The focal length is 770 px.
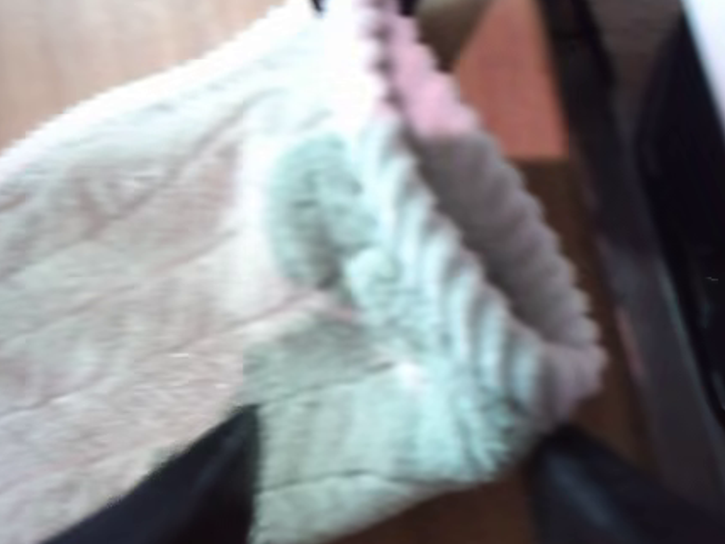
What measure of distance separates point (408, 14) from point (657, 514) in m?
0.09

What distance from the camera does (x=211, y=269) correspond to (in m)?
0.21

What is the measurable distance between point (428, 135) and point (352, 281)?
65 mm

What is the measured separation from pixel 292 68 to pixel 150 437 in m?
0.11

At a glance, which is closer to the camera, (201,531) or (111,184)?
(201,531)

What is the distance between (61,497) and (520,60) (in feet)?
0.57

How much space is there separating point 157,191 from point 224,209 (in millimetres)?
24

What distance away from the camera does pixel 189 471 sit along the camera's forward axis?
106 mm

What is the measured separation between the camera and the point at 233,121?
21.0 cm

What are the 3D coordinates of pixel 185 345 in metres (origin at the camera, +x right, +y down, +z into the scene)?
(-0.048, 0.020, 0.210)

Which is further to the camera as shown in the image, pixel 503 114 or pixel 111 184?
pixel 111 184

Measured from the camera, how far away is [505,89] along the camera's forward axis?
7.31 inches

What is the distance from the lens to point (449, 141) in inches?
4.78

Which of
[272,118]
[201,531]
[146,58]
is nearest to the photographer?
[201,531]

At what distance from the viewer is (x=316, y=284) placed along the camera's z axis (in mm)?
189

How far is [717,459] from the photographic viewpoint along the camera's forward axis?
799 millimetres

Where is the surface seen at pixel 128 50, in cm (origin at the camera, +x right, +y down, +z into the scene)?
(-7.2, -6.8, 23.7)

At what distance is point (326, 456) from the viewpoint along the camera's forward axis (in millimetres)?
178

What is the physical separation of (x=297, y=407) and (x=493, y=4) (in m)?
0.11

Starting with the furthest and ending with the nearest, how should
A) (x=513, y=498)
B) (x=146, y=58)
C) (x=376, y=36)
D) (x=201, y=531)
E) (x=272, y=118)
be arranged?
(x=146, y=58) > (x=272, y=118) > (x=513, y=498) > (x=376, y=36) > (x=201, y=531)

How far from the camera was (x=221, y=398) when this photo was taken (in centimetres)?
20.2

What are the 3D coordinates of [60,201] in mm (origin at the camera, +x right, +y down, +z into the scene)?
(-92, -21, 233)

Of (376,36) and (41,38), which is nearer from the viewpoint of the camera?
(376,36)
